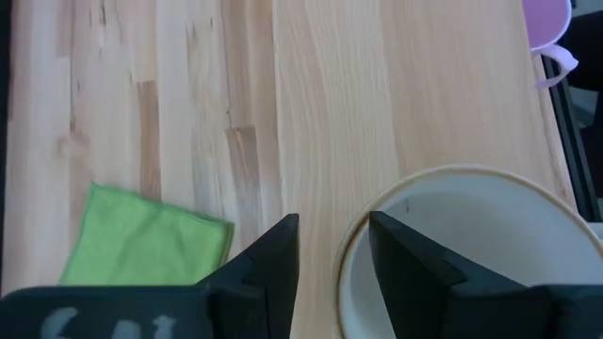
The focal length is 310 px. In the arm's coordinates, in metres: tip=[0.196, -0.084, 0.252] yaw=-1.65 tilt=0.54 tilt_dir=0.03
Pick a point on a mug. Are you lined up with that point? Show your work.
Mug: pixel (547, 13)
Spot straight below the gripper: (330, 228)
Gap right in the picture ≈ 0.213 m
Gap up in the picture ≈ 0.201 m
Picture right, in the arm's axes = (cos(yaw), sin(yaw)) = (cos(-1.65), sin(-1.65)) = (-0.079, -0.997)
Picture up, in the arm's axes = (-sin(yaw), cos(yaw)) = (0.997, -0.079)
Move = gap right · picture right + gap up · picture up = 0.213 · (-0.079, -0.997) + 0.201 · (0.997, -0.079) = (0.184, -0.228) m
New position = tip + move = (0.196, -0.084) + (0.184, -0.228) = (0.380, -0.312) m
Length of the move = √(0.184² + (-0.228)²) = 0.293 m
Lined up (within 0.02 m)? 0.293 ≥ 0.02, so no
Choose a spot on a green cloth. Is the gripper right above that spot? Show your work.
Green cloth: pixel (147, 244)
Spot straight below the gripper: (330, 228)
Gap right in the picture ≈ -0.223 m
Gap up in the picture ≈ -0.019 m
Picture right, in the arm's axes = (cos(yaw), sin(yaw)) = (cos(-1.65), sin(-1.65)) = (-0.079, -0.997)
Picture up, in the arm's axes = (-sin(yaw), cos(yaw)) = (0.997, -0.079)
Move = gap right · picture right + gap up · picture up = -0.223 · (-0.079, -0.997) + (-0.019) · (0.997, -0.079) = (-0.001, 0.224) m
New position = tip + move = (0.196, -0.084) + (-0.001, 0.224) = (0.195, 0.140) m
Length of the move = √((-0.001)² + 0.224²) = 0.224 m
Lined up (within 0.02 m)? 0.224 ≥ 0.02, so no
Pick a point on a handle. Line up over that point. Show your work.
Handle: pixel (553, 51)
Spot straight below the gripper: (330, 228)
Gap right in the picture ≈ 0.218 m
Gap up in the picture ≈ 0.167 m
Picture right, in the arm's axes = (cos(yaw), sin(yaw)) = (cos(-1.65), sin(-1.65)) = (-0.079, -0.997)
Picture up, in the arm's axes = (-sin(yaw), cos(yaw)) = (0.997, -0.079)
Move = gap right · picture right + gap up · picture up = 0.218 · (-0.079, -0.997) + 0.167 · (0.997, -0.079) = (0.149, -0.231) m
New position = tip + move = (0.196, -0.084) + (0.149, -0.231) = (0.345, -0.315) m
Length of the move = √(0.149² + (-0.231)²) = 0.275 m
Lined up to begin with (within 0.02 m)? 0.275 ≥ 0.02, so no
